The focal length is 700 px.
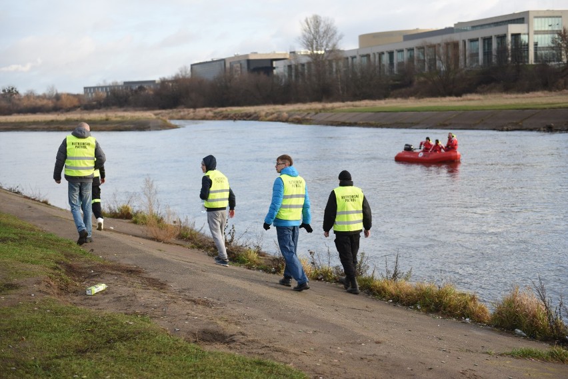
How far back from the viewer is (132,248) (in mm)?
12383

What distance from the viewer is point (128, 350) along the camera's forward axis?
245 inches

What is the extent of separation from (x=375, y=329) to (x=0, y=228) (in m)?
7.55

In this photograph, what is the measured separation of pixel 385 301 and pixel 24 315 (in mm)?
5811

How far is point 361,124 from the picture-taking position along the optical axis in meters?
72.5

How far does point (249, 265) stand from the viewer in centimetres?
1312

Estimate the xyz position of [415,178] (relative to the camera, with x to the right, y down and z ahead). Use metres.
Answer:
(5.54, -0.45, 29.30)

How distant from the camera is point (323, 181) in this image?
28219mm

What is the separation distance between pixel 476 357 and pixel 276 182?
3.92m

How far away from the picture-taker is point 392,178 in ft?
95.9

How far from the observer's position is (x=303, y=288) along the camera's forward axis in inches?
411

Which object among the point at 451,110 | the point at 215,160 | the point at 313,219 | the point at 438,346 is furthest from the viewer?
the point at 451,110

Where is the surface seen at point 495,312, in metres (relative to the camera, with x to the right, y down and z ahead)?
(3.06, 1.78, 10.11)

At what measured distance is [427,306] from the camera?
416 inches

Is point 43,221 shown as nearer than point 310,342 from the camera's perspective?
No

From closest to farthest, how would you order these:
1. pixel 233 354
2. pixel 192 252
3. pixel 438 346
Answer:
pixel 233 354
pixel 438 346
pixel 192 252

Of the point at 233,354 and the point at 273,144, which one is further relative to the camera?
the point at 273,144

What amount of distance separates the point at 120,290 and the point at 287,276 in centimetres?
295

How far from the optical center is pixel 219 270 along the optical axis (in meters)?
11.4

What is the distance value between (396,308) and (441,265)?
3.87 m

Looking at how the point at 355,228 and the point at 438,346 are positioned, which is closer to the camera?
the point at 438,346

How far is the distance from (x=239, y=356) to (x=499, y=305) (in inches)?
201

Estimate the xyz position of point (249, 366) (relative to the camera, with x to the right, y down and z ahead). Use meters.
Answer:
(-0.30, 1.54, 6.03)
